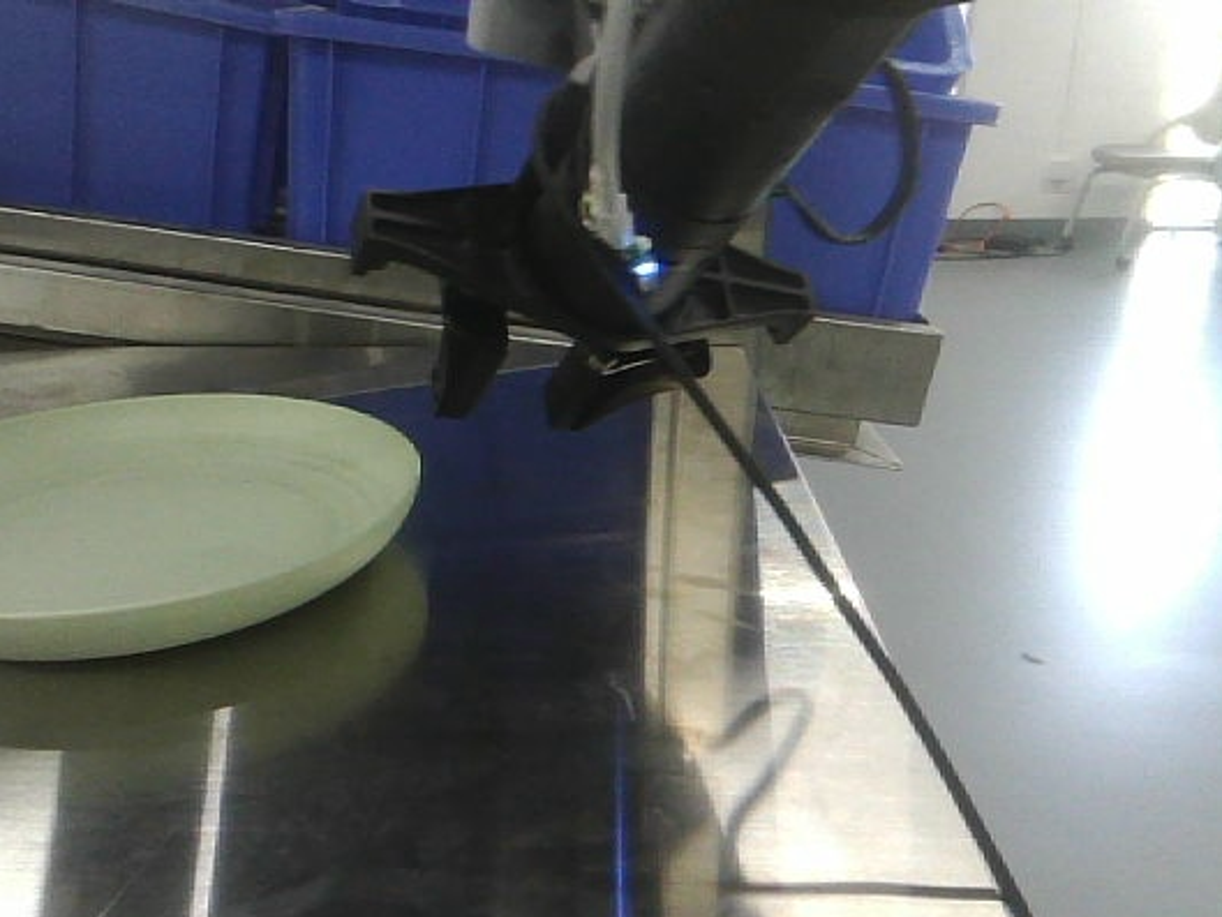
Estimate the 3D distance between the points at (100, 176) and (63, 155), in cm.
2.9
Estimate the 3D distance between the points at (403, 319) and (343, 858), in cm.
54.9
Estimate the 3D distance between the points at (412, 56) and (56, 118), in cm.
27.7
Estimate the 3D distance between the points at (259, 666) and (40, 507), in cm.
16.9
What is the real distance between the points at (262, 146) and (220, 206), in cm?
5.5
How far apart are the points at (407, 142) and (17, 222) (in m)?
0.274
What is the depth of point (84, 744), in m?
0.363
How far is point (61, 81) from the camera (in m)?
0.818
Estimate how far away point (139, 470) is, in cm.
52.4
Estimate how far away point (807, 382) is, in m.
0.788
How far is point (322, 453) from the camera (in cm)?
52.1
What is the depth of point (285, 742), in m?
0.382
